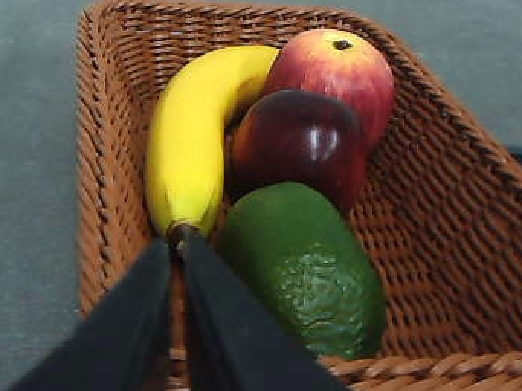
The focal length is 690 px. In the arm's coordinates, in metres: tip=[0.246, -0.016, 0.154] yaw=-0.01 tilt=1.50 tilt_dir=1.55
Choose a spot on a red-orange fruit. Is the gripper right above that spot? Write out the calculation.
Red-orange fruit: at (335, 71)
Where the gripper would land: below the picture
Offset right in the picture ~ 0.086 m
Offset up in the picture ~ 0.228 m
Picture right, in the arm's axes = (cos(yaw), sin(yaw)) = (cos(-0.01), sin(-0.01)) = (1.000, -0.010)
Picture up, in the arm's axes = (-sin(yaw), cos(yaw)) = (0.010, 1.000)
Move = offset right * picture right + offset up * picture up = 0.086 * (1.000, -0.010) + 0.228 * (0.010, 1.000) = (0.088, 0.227) m
Target = tip + move = (0.246, -0.016) + (0.088, 0.227) = (0.334, 0.211) m
Length of the move = sqrt(0.088**2 + 0.227**2) = 0.243 m
Lined up (within 0.02 m)? 0.243 >= 0.02, so no
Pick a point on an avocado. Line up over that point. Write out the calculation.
Avocado: at (304, 269)
Where the gripper would land: below the picture
Offset right in the picture ~ 0.049 m
Offset up in the picture ~ 0.089 m
Picture right, in the arm's axes = (cos(yaw), sin(yaw)) = (cos(-0.01), sin(-0.01)) = (1.000, -0.010)
Picture up, in the arm's axes = (-sin(yaw), cos(yaw)) = (0.010, 1.000)
Move = offset right * picture right + offset up * picture up = 0.049 * (1.000, -0.010) + 0.089 * (0.010, 1.000) = (0.050, 0.089) m
Target = tip + move = (0.246, -0.016) + (0.050, 0.089) = (0.296, 0.073) m
Length of the move = sqrt(0.050**2 + 0.089**2) = 0.102 m
Already lined up (within 0.02 m)? 0.102 >= 0.02, so no
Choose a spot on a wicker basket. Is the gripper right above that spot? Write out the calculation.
Wicker basket: at (472, 185)
Where the gripper would land: below the picture
Offset right in the picture ~ 0.143 m
Offset up in the picture ~ 0.173 m
Picture right, in the arm's axes = (cos(yaw), sin(yaw)) = (cos(-0.01), sin(-0.01)) = (1.000, -0.010)
Picture up, in the arm's axes = (-sin(yaw), cos(yaw)) = (0.010, 1.000)
Move = offset right * picture right + offset up * picture up = 0.143 * (1.000, -0.010) + 0.173 * (0.010, 1.000) = (0.145, 0.172) m
Target = tip + move = (0.246, -0.016) + (0.145, 0.172) = (0.391, 0.156) m
Length of the move = sqrt(0.145**2 + 0.172**2) = 0.225 m
Lined up (within 0.02 m)? 0.225 >= 0.02, so no
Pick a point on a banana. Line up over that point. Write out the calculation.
Banana: at (196, 135)
Where the gripper would land: below the picture
Offset right in the picture ~ 0.015 m
Offset up in the picture ~ 0.190 m
Picture right, in the arm's axes = (cos(yaw), sin(yaw)) = (cos(-0.01), sin(-0.01)) = (1.000, -0.010)
Picture up, in the arm's axes = (-sin(yaw), cos(yaw)) = (0.010, 1.000)
Move = offset right * picture right + offset up * picture up = 0.015 * (1.000, -0.010) + 0.190 * (0.010, 1.000) = (0.017, 0.190) m
Target = tip + move = (0.246, -0.016) + (0.017, 0.190) = (0.263, 0.174) m
Length of the move = sqrt(0.017**2 + 0.190**2) = 0.191 m
Already lined up (within 0.02 m)? 0.191 >= 0.02, so no
